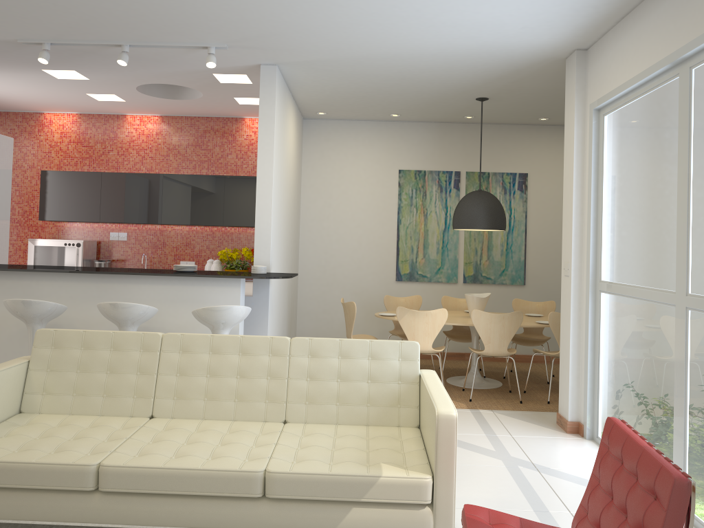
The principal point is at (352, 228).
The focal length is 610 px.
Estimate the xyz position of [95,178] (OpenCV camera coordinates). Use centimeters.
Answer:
(-335, -65, 796)

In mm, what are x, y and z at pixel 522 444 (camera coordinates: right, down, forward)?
(1316, 1666, 4687)

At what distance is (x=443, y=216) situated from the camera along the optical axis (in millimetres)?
8188

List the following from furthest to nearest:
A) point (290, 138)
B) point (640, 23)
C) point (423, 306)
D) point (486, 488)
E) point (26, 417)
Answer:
point (423, 306) > point (290, 138) > point (640, 23) > point (486, 488) > point (26, 417)

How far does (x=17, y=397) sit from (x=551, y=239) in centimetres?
659

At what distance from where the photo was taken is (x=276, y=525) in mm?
2814

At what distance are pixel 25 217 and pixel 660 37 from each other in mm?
7895

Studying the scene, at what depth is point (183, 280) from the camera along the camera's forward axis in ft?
16.8

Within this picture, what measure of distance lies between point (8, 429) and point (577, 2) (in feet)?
14.4

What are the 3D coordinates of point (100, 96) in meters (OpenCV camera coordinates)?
(-3.06, -1.60, 7.39)

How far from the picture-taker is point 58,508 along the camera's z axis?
112 inches

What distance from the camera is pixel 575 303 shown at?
16.5 ft

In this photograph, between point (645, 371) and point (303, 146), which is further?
point (303, 146)

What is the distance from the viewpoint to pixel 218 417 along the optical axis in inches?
140

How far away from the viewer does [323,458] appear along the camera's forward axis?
3018mm

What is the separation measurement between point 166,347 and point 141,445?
69 cm

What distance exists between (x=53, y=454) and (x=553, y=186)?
22.6 ft

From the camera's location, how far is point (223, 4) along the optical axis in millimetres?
4374

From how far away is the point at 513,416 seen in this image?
5.45 metres

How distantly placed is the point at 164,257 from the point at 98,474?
5629mm

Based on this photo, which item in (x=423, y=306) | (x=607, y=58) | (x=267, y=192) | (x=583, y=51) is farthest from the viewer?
(x=423, y=306)

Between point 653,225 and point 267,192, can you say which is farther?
point 267,192

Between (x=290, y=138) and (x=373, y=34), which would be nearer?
(x=373, y=34)
